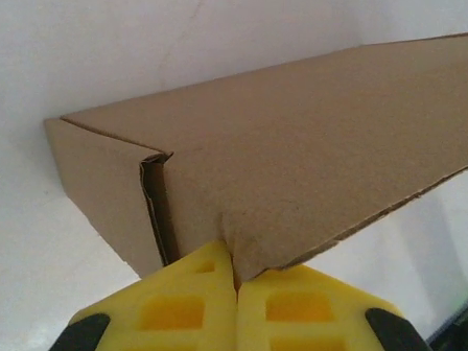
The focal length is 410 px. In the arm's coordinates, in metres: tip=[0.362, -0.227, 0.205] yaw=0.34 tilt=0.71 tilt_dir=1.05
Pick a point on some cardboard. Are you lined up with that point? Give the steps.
Cardboard: pixel (276, 161)
Spot straight below the gripper: (179, 234)
Gap right in the picture ≈ 0.019 m
Gap up in the picture ≈ 0.022 m
Picture right, in the arm's axes = (cos(yaw), sin(yaw)) = (cos(0.34), sin(0.34)) = (0.943, 0.333)
Picture up, in the arm's axes = (-sin(yaw), cos(yaw)) = (-0.333, 0.943)
Move = gap right × picture right + gap up × picture up = 0.019 × (0.943, 0.333) + 0.022 × (-0.333, 0.943) = (0.011, 0.027) m
New position = tip + move = (0.362, -0.227) + (0.011, 0.027) = (0.373, -0.200) m
Distance to move = √(0.011² + 0.027²) = 0.029 m
Lined up (within 0.02 m)? 0.029 ≥ 0.02, so no
